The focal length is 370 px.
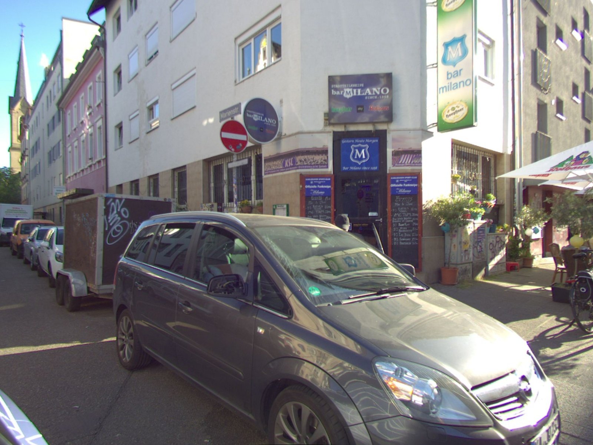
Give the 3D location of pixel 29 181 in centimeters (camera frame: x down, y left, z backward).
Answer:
(-546, 3701, -5135)

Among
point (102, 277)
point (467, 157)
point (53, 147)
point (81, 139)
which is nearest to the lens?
point (102, 277)

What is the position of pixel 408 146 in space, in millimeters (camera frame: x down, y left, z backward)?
(-1579, -2390, -7860)

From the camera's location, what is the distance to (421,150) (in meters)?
7.86

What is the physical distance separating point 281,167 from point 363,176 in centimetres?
190

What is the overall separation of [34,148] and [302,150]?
5085cm

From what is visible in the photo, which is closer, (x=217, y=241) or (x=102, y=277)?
(x=217, y=241)

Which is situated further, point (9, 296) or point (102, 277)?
point (9, 296)

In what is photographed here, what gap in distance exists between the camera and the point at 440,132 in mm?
8414

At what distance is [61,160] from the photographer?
31.8 m

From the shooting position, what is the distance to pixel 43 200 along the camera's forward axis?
40.6 meters

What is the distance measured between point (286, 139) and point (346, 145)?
1382 mm

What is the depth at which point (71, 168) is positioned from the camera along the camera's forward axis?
1112 inches

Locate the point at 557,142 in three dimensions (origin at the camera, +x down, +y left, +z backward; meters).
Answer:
(-3.04, -10.23, -14.46)

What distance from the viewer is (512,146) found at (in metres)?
11.2

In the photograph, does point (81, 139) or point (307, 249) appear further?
point (81, 139)

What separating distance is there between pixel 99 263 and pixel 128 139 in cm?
1316

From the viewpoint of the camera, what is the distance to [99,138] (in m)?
22.1

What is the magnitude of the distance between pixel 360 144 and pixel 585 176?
6.65 meters

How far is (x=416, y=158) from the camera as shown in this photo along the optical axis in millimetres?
7850

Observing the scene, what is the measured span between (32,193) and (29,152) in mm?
6369

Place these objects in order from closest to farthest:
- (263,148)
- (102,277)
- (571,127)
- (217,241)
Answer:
(217,241), (102,277), (263,148), (571,127)

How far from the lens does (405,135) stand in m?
7.85
